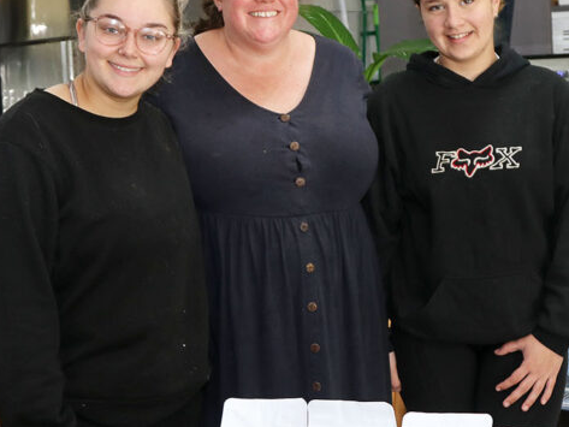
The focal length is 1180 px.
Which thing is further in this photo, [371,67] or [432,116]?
[371,67]

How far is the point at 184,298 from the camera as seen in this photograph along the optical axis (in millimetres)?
2159

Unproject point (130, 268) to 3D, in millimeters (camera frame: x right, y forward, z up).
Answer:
(-269, 2076, -97)

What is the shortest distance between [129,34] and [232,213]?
1.53 ft

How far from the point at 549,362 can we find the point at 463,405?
22cm

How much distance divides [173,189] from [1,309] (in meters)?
0.39

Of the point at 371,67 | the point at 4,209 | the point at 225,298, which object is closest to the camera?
the point at 4,209

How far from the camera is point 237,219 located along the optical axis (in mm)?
2396

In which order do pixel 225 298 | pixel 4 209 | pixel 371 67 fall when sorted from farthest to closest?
pixel 371 67 > pixel 225 298 > pixel 4 209

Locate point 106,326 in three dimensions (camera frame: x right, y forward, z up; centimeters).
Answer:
(-31, 206, -20)

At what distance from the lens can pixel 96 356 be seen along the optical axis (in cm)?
207

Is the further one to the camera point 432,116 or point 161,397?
point 432,116

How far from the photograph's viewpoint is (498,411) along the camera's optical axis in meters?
2.62

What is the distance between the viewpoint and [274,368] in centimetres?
241

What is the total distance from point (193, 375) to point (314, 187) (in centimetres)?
48

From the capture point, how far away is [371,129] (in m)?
2.57

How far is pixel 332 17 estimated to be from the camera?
411cm

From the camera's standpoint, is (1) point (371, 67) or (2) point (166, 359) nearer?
(2) point (166, 359)

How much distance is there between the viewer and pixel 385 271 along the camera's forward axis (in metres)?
2.70

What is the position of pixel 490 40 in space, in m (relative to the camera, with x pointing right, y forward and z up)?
(0.46, 2.60, 0.38)

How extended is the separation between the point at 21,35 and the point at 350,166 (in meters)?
4.41

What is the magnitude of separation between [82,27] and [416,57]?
0.83 metres

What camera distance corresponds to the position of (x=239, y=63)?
2.46 m
